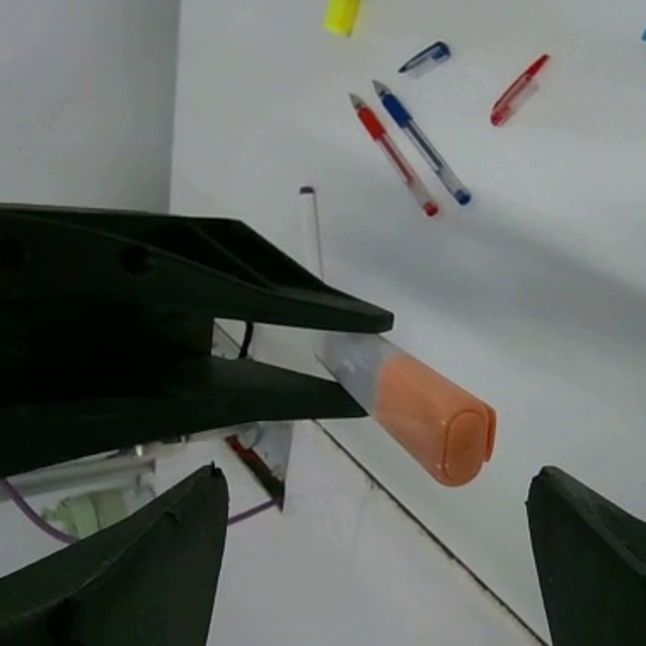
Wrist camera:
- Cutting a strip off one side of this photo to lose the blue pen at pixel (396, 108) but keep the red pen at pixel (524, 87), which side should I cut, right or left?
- left
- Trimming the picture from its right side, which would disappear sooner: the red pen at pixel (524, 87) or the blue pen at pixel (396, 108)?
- the red pen
